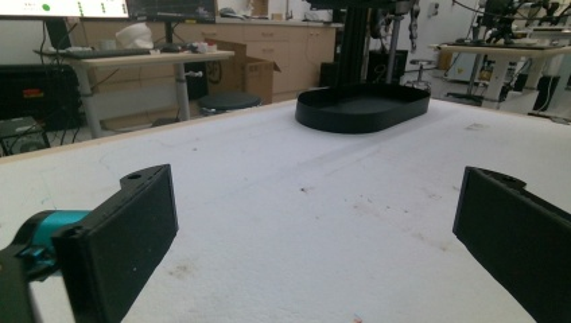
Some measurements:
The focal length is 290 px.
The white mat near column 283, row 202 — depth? approximately 10 inches
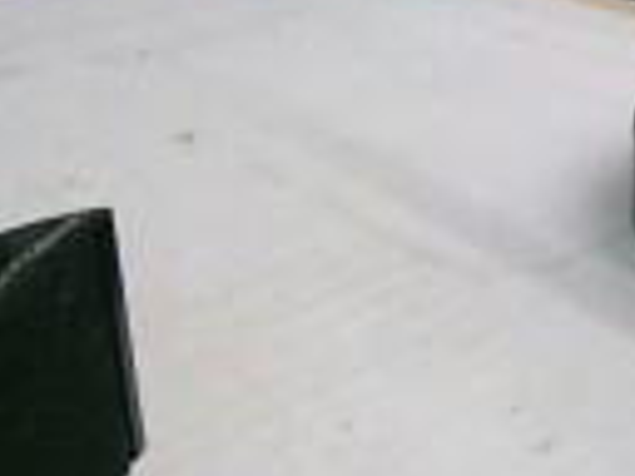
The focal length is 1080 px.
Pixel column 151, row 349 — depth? approximately 11 inches
